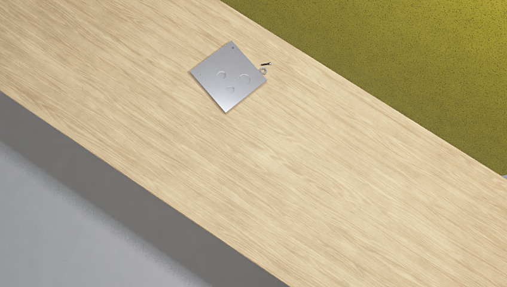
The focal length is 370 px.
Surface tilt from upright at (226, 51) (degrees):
90
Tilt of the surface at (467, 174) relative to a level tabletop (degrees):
0
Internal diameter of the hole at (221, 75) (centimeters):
2.2
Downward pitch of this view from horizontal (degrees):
76
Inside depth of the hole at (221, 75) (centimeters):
0.9
